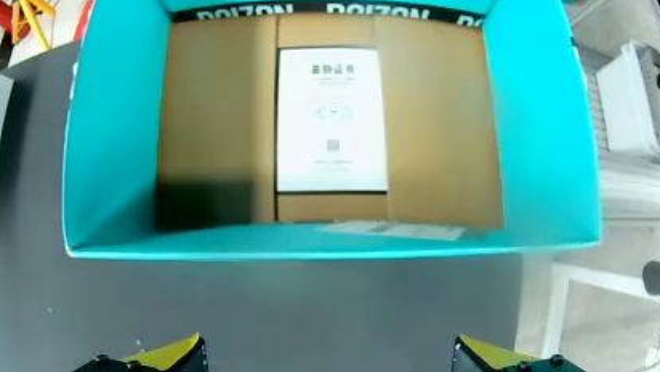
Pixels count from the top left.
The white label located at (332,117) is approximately 11.5 cm in width.
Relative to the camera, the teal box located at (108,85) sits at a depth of 23.5 cm.
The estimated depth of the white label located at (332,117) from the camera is 34.9 cm.
